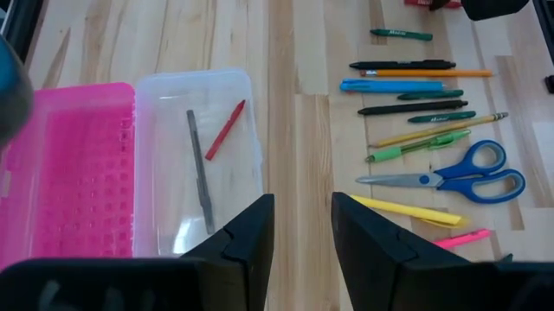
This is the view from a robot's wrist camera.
Operator: How big is the sideways gap from the hand to the pink pen at column 476, row 236, and which way (metres)? Roughly is fine. Tell me briefly.
Robot: Best guess: 0.21 metres right.
Operator: In gripper coordinates, how is the dark pen at column 429, row 64 offset from the fingertips (metres)? Roughly is fine. Answer in a sentence.
Robot: The dark pen at column 429, row 64 is 0.19 metres right, 0.05 metres up and 0.30 metres forward.
Operator: From the hand camera, give the pink pen at column 476, row 236's vertical offset from the gripper centerline. (in metres) Roughly is fine. Tell me briefly.
Robot: 0.13 metres down in the tool frame.
Operator: In gripper-forward terms, how far away is the grey pen at column 204, row 199 from the tips (metres)? Roughly is fine. Answer in a sentence.
Robot: The grey pen at column 204, row 199 is 0.19 metres ahead.
